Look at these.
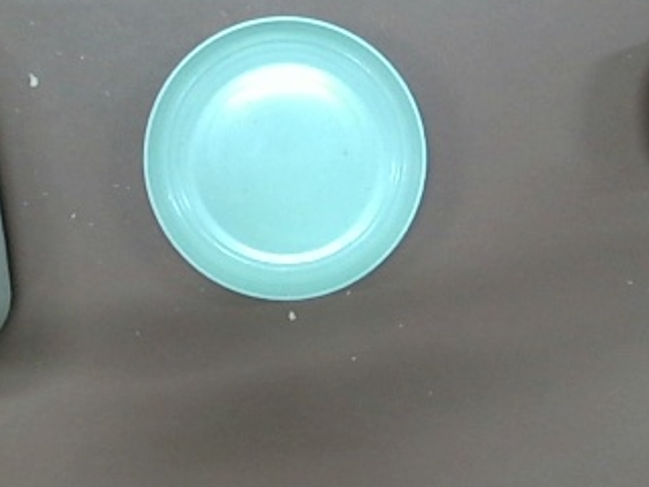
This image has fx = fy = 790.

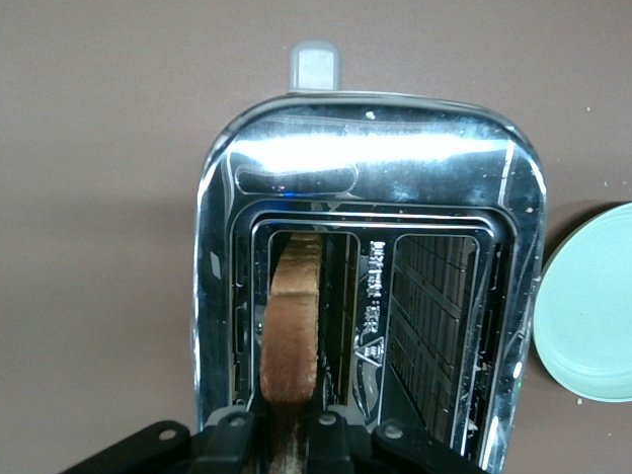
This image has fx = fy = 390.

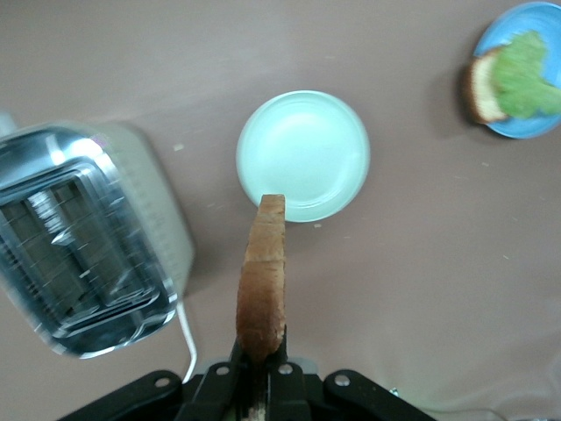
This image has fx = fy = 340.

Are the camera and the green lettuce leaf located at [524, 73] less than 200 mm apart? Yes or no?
no

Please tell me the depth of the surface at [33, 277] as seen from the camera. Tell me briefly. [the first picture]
Around 579 mm.

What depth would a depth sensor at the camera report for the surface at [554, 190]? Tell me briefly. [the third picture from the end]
Depth: 592 mm.

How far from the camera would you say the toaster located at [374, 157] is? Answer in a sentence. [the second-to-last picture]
The camera is 152 mm from the toaster located at [374, 157].

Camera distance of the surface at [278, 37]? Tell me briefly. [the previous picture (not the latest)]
About 310 mm.

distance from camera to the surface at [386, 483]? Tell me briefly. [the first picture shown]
Around 623 mm.

